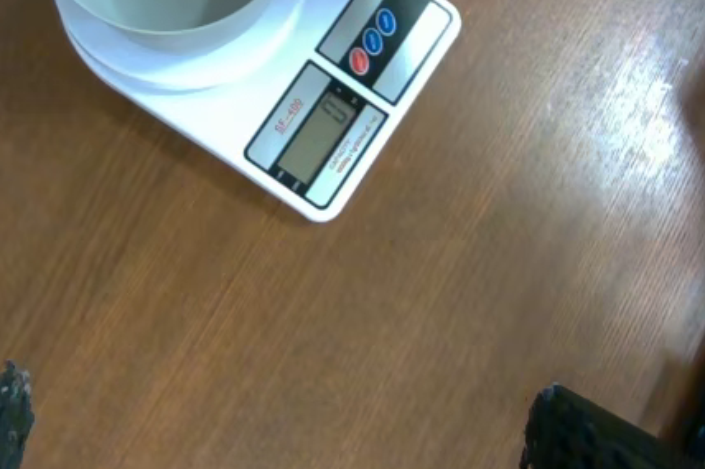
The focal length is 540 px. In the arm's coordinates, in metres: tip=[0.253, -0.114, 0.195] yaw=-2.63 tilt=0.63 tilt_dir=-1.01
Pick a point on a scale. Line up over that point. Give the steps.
Scale: pixel (292, 99)
Spot straight below the gripper: (297, 344)
Gap right in the picture ≈ -0.003 m
Gap up in the picture ≈ 0.135 m
Picture right, in the arm's axes = (cos(yaw), sin(yaw)) = (cos(-2.63), sin(-2.63)) = (-0.872, -0.490)
Picture up, in the arm's axes = (-sin(yaw), cos(yaw)) = (0.490, -0.872)
Move = gap right · picture right + gap up · picture up = -0.003 · (-0.872, -0.490) + 0.135 · (0.490, -0.872) = (0.069, -0.116) m
Goal = tip + move = (0.253, -0.114) + (0.069, -0.116) = (0.322, -0.230) m
Distance to move = √(0.069² + (-0.116)²) = 0.135 m
Lined up before the move (within 0.02 m)? 0.135 ≥ 0.02, so no
